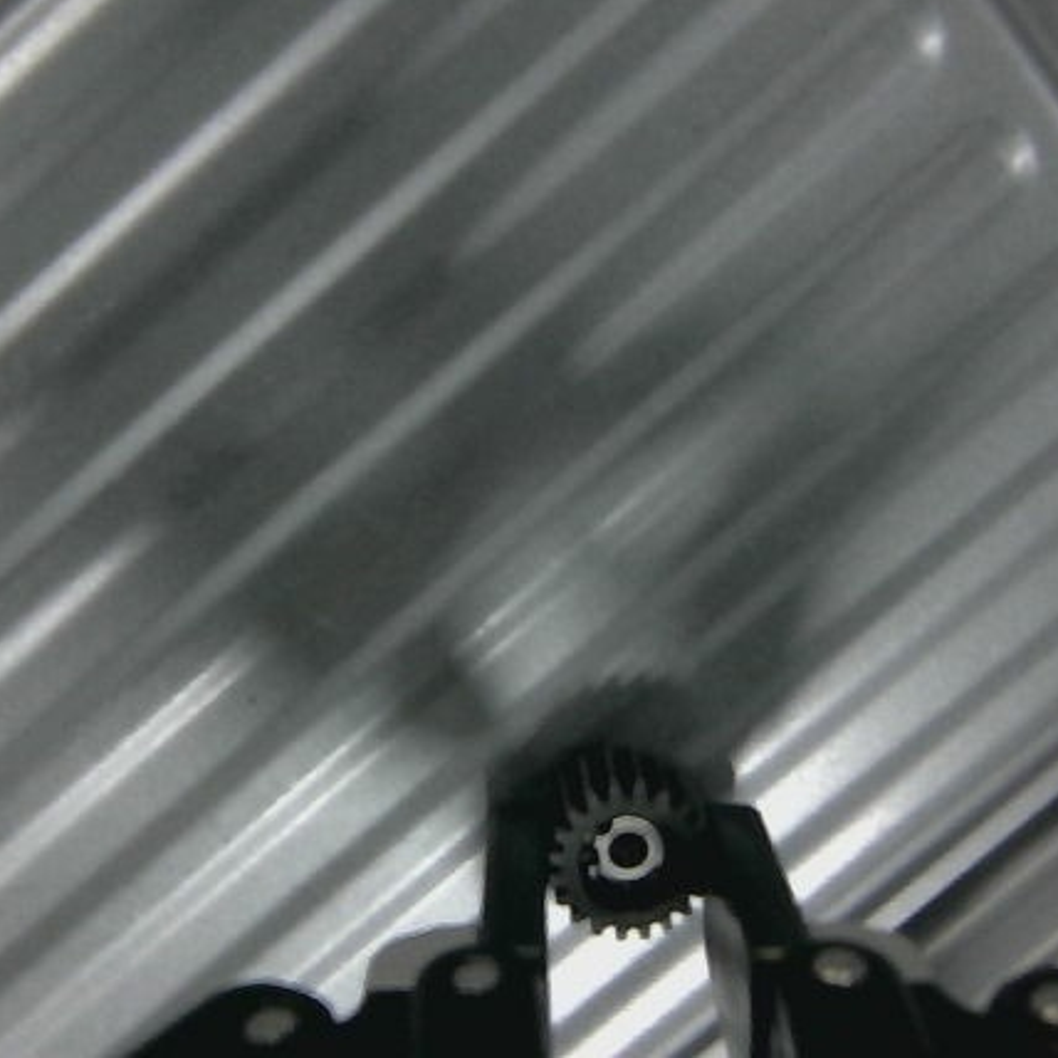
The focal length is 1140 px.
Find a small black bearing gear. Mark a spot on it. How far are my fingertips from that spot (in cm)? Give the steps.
Where the fingertips would meet: at (625, 887), depth: about 16.0 cm
Small black bearing gear: at (629, 821), depth: about 14.5 cm
Forward = object depth - fingertip depth = 14.5 - 16.0 = -1.5 cm
Right of the fingertips: about -0.1 cm
Down from the fingertips: about -1.4 cm
Total distance = sqrt(forward^2 + right^2 + down^2) = sqrt((-1.5)^2 + (-0.1)^2 + (-1.4)^2) = 2.1 cm
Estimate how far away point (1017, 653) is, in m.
0.155
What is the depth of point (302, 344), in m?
0.140
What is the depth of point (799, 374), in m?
0.145
